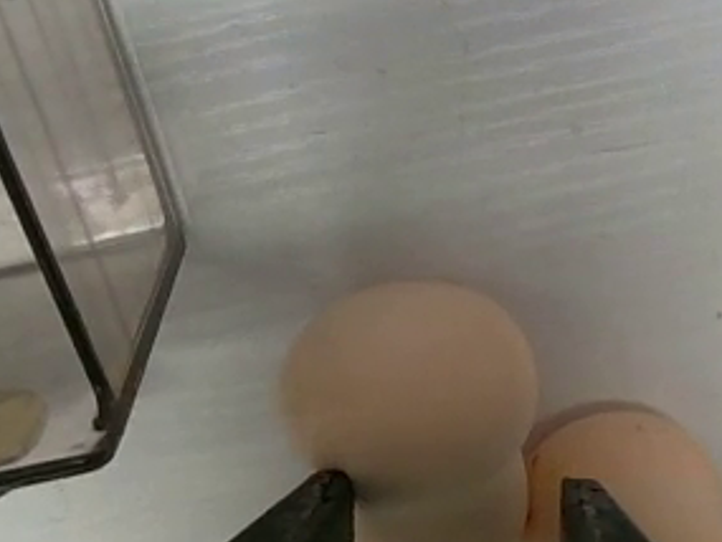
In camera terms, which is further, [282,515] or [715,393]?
[715,393]

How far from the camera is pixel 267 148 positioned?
15.9cm

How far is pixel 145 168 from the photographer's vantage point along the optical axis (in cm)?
16.0

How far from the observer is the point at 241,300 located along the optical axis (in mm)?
168

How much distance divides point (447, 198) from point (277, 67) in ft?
0.108

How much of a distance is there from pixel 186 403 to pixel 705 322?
0.302 ft

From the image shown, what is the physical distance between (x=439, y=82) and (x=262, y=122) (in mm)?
28

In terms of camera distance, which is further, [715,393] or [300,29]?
[715,393]

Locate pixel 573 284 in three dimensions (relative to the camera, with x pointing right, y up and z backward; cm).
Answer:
(3.6, -0.2, -16.8)

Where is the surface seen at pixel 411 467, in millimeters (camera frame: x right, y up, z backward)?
(8, -30, -149)

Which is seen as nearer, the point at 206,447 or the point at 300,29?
the point at 300,29

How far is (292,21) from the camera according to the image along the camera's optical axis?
15.3 cm

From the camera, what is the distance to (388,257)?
166 millimetres

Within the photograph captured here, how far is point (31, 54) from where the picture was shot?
154 mm

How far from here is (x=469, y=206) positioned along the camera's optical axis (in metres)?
0.163

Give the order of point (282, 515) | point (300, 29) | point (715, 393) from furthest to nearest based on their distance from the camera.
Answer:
point (715, 393) > point (300, 29) > point (282, 515)

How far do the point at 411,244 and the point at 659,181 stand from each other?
0.042 meters

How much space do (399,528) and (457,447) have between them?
16 mm

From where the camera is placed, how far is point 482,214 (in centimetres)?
16.4

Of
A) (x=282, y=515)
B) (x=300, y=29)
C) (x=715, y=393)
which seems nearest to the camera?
(x=282, y=515)

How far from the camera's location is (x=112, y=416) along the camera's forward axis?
4.21 inches

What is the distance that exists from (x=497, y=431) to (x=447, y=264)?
0.100 ft

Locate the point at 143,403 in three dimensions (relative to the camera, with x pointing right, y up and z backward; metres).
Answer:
(-0.037, -0.023, -0.175)
